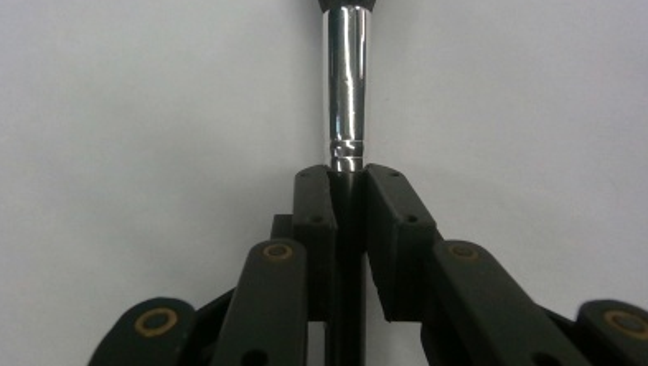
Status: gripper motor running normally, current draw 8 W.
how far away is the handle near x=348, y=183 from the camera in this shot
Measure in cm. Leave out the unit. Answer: 9.2
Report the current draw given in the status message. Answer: 8 W
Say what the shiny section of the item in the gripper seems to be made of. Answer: Polished metal
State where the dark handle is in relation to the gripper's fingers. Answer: Between the two fingers
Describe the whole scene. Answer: A black two-fingered gripper reaches in from the bottom of the view, with a slim brush-like object between its fingers. The object has a dark handle and a shiny silver section, with a dark tip cut off at the top edge. The background is a plain, pale grey surface.
